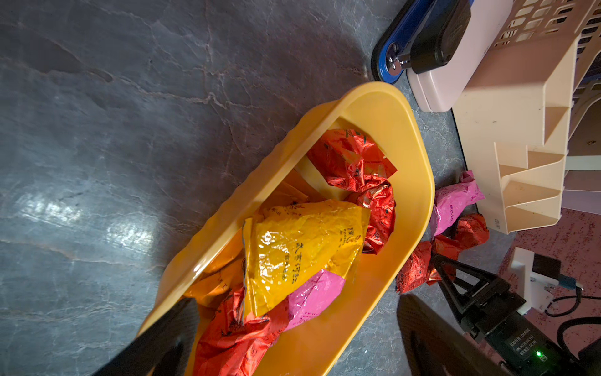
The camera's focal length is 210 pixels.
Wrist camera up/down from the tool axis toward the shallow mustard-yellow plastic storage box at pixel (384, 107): Up
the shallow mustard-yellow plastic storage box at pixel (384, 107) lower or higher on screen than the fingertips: Higher
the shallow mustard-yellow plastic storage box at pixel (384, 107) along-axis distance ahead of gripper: 4 inches
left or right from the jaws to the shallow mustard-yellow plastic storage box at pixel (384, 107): Right
